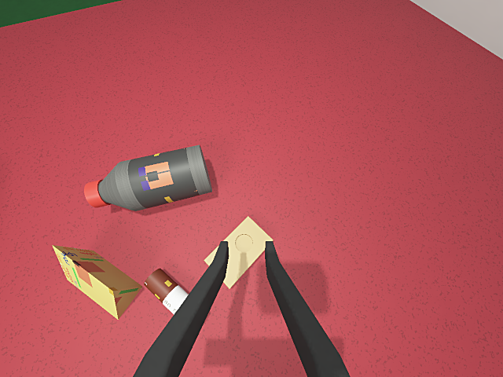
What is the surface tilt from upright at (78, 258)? about 0°
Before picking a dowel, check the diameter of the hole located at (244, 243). about 0.020 m
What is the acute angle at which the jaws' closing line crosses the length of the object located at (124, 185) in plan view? about 17°
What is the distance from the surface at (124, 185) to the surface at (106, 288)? about 0.095 m
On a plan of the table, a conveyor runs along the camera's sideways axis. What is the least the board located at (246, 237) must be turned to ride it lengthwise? about 46°
